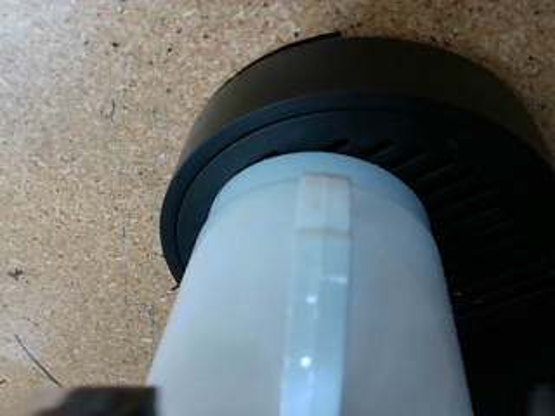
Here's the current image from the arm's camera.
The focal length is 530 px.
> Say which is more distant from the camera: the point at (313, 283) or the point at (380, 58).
point at (380, 58)
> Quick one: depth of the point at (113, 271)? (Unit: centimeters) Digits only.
22.4
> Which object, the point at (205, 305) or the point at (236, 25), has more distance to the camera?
point at (236, 25)
